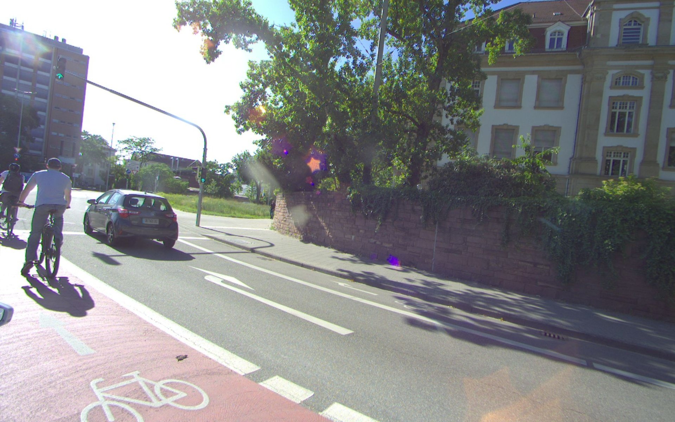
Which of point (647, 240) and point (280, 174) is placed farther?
point (280, 174)

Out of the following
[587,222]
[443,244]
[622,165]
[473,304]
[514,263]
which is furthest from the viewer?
[622,165]

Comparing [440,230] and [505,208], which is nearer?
[505,208]

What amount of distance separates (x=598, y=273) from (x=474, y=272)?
3.00 m

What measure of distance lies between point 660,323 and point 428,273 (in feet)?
17.9

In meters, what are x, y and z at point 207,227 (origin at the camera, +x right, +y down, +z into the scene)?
(-7.46, 0.35, 19.73)

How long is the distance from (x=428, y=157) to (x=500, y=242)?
318 inches

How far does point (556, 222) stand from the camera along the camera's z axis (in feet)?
29.5

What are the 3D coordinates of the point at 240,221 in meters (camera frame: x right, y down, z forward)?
(-7.78, 0.03, 27.55)

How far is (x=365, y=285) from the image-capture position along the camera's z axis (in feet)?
29.6

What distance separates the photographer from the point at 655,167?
976 inches

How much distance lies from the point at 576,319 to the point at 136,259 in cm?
973

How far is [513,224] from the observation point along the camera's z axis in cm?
970

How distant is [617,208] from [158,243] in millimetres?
12783

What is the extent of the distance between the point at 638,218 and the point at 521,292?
3087 millimetres

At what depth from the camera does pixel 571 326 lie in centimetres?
672

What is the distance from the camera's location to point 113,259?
768cm

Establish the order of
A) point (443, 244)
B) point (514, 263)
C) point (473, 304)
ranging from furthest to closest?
point (443, 244) → point (514, 263) → point (473, 304)

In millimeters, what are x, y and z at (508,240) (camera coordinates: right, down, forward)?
(4757, 530, 9728)

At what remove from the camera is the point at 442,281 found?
9.99 metres

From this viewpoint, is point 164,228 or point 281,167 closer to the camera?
point 164,228

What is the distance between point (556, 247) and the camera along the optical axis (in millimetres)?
8932

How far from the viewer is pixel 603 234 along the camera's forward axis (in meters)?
8.40
